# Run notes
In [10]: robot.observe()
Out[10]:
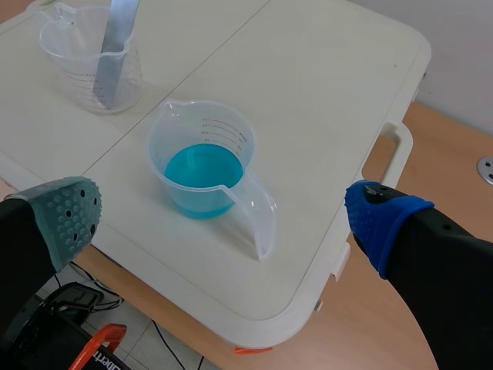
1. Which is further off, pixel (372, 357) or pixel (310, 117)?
Pixel (372, 357).
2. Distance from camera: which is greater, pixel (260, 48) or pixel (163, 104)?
Pixel (260, 48).
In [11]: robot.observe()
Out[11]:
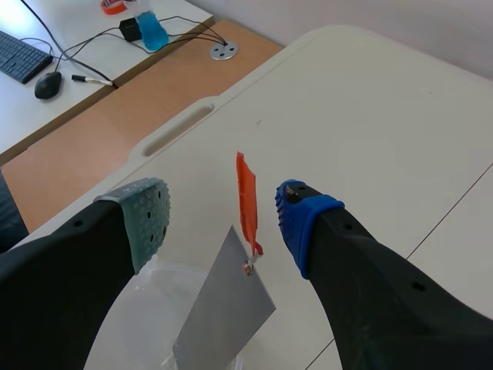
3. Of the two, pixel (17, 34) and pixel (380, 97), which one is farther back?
Pixel (17, 34).
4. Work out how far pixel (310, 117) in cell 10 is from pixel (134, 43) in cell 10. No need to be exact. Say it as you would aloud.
Twenty-two centimetres.
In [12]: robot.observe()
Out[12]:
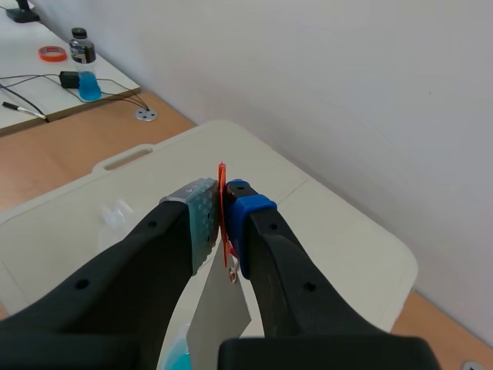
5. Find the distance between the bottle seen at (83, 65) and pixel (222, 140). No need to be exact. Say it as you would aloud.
Sixty centimetres.
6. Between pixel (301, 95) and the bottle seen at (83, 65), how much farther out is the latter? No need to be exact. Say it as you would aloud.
Twenty-two centimetres.
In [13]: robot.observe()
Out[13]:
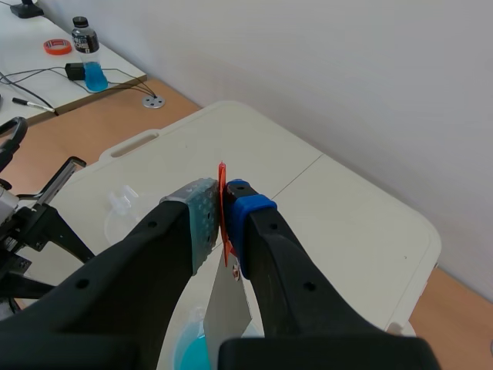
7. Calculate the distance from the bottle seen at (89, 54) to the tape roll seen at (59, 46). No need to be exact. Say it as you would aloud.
Thirty-two centimetres.
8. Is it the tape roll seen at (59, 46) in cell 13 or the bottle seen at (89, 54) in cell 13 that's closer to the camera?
The bottle.
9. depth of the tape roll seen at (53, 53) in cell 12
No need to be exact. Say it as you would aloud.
One hundred thirteen centimetres.
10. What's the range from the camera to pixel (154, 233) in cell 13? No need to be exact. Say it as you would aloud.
Eight centimetres.
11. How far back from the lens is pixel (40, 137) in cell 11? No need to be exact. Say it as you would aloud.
Seventy-three centimetres.
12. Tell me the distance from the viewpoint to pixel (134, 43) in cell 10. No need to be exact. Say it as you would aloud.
Thirty-two centimetres.
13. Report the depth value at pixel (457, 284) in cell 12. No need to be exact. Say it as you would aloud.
Sixty-nine centimetres.
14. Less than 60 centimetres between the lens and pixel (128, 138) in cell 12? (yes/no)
No.
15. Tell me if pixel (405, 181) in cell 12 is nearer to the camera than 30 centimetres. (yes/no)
No.
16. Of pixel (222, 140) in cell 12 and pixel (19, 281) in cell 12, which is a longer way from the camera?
Pixel (222, 140) in cell 12.
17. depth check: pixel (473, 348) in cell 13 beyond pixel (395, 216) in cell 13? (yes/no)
Yes.
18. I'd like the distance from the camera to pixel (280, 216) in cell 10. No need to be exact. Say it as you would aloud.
Thirty-two centimetres.
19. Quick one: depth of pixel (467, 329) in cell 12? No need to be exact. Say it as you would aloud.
Seventy-four centimetres.
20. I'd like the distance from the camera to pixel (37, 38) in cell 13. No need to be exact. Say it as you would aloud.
One hundred seventeen centimetres.
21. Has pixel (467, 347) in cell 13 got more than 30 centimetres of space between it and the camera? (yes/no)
Yes.
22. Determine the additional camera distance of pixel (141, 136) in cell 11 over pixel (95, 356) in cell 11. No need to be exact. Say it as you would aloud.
Forty-two centimetres.
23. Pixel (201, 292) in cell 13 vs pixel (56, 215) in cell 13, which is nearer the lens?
Pixel (56, 215) in cell 13.
